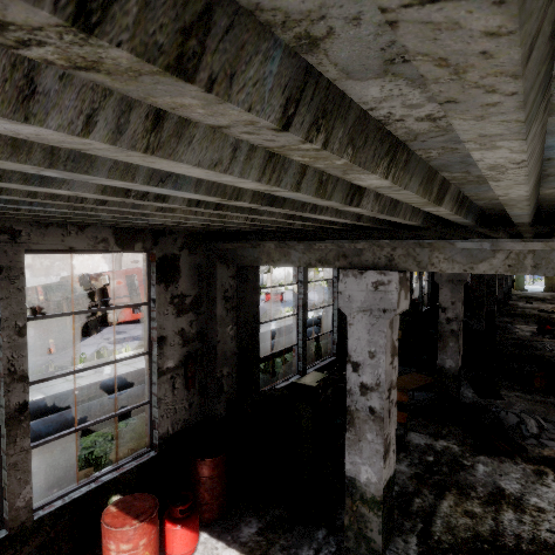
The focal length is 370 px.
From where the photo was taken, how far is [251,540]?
552 cm

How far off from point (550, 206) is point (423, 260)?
1427mm

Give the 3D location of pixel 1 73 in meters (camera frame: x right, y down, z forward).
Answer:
(-0.63, -0.47, 0.89)

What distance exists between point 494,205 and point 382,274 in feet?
5.14

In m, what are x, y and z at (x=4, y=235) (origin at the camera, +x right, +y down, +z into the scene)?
(-2.94, -0.46, 4.23)

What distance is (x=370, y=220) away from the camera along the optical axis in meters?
4.21

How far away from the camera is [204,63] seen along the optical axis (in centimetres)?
71

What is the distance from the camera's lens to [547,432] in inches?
330

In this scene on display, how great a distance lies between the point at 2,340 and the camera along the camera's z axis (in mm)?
4278

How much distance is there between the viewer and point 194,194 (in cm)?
213

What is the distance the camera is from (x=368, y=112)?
49.5 inches

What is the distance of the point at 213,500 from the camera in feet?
19.3

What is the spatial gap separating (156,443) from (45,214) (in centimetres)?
404

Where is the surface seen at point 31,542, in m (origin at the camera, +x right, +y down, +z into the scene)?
(-2.86, 3.10, 4.62)

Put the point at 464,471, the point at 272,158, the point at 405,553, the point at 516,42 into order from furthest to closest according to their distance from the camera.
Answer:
1. the point at 464,471
2. the point at 405,553
3. the point at 272,158
4. the point at 516,42

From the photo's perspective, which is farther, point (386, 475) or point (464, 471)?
point (464, 471)

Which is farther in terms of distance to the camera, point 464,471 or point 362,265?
point 464,471

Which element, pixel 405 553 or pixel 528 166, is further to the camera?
pixel 405 553

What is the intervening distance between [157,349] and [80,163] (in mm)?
4738

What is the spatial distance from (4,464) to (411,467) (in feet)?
21.4

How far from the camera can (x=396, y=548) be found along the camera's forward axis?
527 centimetres

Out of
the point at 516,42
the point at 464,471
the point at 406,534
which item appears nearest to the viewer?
the point at 516,42

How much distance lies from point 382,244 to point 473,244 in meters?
1.07
